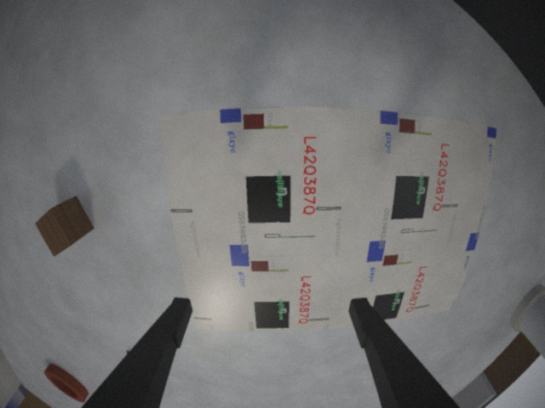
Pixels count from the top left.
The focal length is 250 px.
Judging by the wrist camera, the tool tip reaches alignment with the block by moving up.
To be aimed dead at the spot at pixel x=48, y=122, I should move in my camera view up.
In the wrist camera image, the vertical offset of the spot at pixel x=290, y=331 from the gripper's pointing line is 0.103 metres down.
